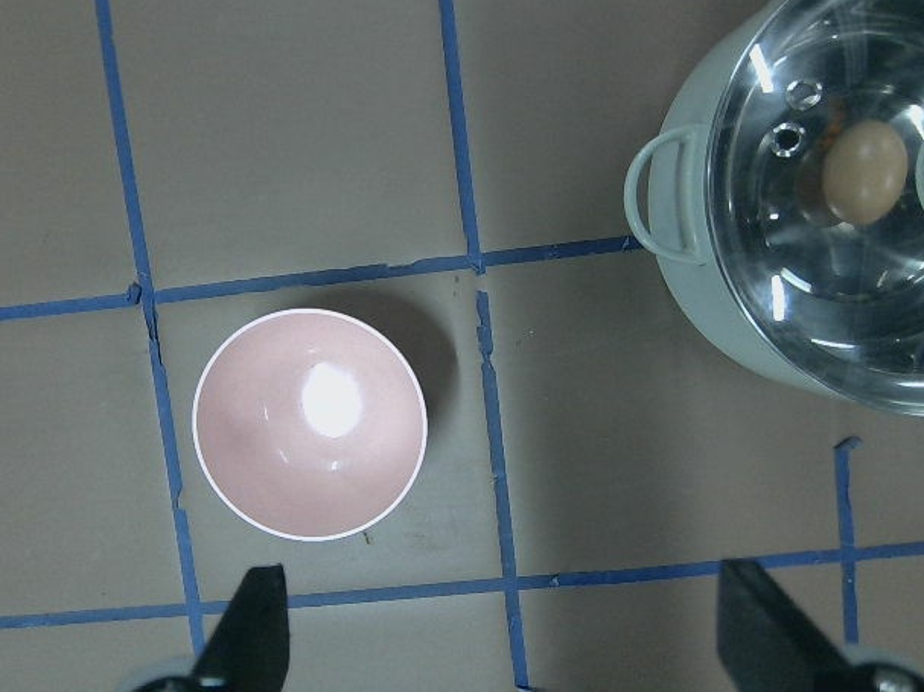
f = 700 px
How far is it from the fingertips to the bowl at (311, 422)?
a) 216 mm
b) 610 mm
c) 363 mm
c
How far is it from the fingertips to the lid at (819, 130)?
a) 253 mm
b) 379 mm
b
How far is it from the fingertips to the tan egg at (866, 166)?
a) 357 mm
b) 557 mm
c) 867 mm
a
